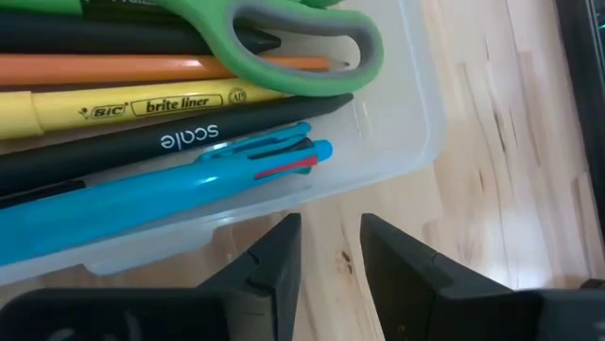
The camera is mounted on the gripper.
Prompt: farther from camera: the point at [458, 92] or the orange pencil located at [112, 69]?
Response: the point at [458, 92]

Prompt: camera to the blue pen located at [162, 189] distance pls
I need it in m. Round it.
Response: 0.09 meters

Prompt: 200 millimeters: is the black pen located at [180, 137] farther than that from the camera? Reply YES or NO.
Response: NO

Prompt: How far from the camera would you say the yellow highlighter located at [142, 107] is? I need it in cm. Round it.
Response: 9 centimeters

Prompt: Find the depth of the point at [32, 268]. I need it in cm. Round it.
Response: 8 centimeters

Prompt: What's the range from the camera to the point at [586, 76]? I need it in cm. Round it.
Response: 29 centimeters

